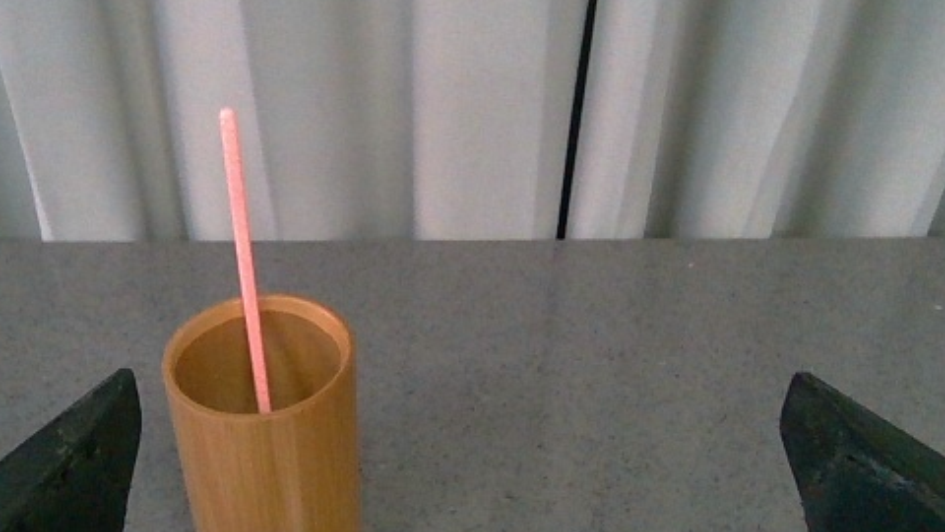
What left-right shift would put the TCP in line with the cup at (272, 477) (millimetres)? Just the number. Use signs: + is left.
52
on the wrist cam picture how far up or down is the cup at (272, 477) from where the fingers aim
Use millimetres. Just the number. Use signs: + is up.
-180
What is the forward (approach-axis) distance from the jaw tips to the cup at (272, 477) (millimetres)? Just the number.
145
